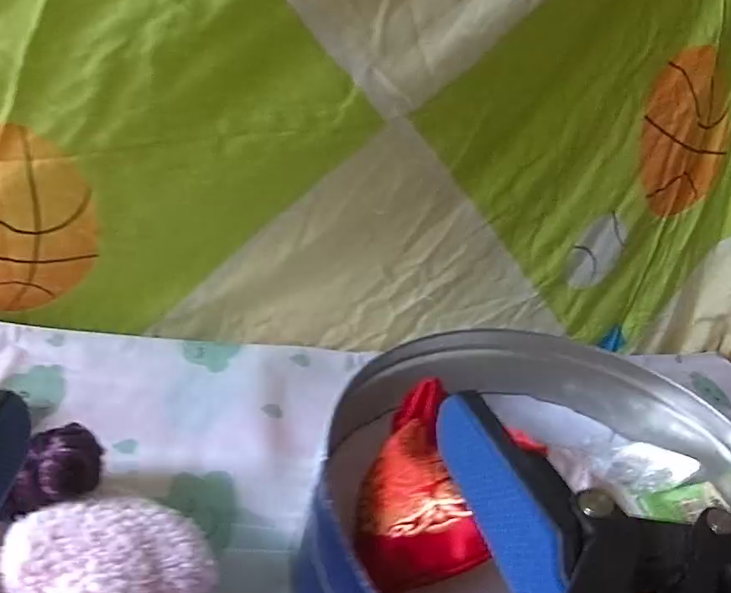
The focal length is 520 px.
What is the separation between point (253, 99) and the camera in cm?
26.9

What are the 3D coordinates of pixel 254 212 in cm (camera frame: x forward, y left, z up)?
(31.8, 7.0, 5.3)

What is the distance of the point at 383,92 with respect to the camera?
0.961 ft

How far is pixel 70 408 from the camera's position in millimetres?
260

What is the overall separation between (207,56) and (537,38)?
222 mm

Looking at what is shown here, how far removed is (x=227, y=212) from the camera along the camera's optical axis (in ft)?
1.02

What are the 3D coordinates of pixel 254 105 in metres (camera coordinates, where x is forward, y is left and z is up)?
(0.272, 0.060, 0.108)

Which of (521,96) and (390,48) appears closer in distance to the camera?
(390,48)

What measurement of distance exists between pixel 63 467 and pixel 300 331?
0.741 feet

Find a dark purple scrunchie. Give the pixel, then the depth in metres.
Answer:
(59, 468), 0.171 metres

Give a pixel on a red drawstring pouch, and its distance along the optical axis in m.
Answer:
(415, 510), 0.170 m

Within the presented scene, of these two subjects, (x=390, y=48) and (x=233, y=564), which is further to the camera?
(x=390, y=48)

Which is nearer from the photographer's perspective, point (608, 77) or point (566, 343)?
point (566, 343)

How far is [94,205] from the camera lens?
0.27 m

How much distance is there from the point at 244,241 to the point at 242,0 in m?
0.16

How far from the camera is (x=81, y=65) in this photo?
224 mm

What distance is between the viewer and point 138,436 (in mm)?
257

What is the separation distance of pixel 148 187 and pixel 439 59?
0.20 metres

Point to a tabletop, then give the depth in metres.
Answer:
[214, 434], 0.274 metres

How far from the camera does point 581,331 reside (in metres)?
0.45
